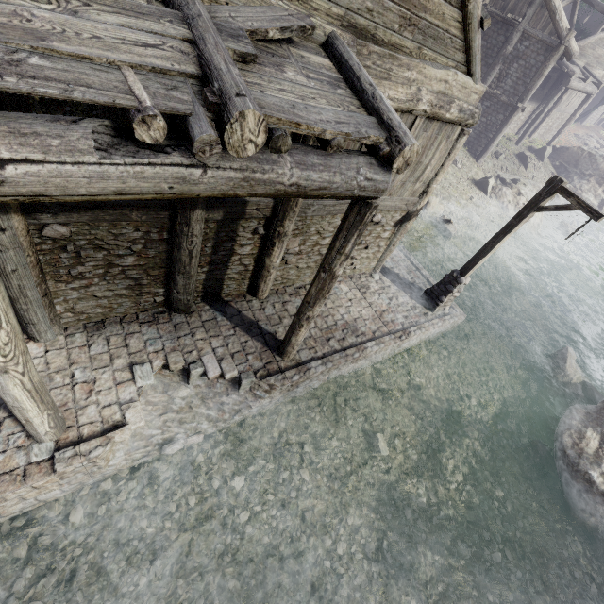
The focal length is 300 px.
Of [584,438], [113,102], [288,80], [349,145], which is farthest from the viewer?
[584,438]

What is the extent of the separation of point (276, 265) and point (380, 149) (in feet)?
13.9

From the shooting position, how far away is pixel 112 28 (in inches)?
97.9

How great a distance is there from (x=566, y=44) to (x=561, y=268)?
11.7 metres

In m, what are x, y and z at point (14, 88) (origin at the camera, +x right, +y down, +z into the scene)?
(-1.85, -1.38, 1.94)

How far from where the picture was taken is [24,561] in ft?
16.5

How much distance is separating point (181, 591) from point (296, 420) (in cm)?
381

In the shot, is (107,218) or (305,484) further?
(305,484)

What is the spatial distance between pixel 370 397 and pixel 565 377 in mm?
8319

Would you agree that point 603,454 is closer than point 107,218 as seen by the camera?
No

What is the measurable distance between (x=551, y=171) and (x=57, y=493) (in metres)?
34.8

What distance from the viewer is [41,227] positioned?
15.2ft

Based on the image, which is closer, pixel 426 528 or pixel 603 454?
pixel 426 528

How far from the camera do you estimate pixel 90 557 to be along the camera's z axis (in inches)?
209

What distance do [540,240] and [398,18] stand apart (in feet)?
65.3

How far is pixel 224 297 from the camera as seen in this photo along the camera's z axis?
26.7 ft

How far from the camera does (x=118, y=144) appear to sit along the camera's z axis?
8.04 feet

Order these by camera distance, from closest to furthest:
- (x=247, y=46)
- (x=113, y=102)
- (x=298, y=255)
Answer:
(x=113, y=102) < (x=247, y=46) < (x=298, y=255)

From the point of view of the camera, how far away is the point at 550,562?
7.66m

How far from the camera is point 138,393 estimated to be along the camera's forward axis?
5.92 meters

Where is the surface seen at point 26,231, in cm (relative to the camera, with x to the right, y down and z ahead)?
(-405, -103, 444)

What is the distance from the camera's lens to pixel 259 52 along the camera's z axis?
3521 mm

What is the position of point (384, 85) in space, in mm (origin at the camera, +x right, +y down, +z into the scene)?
(1506, -3950, 5508)
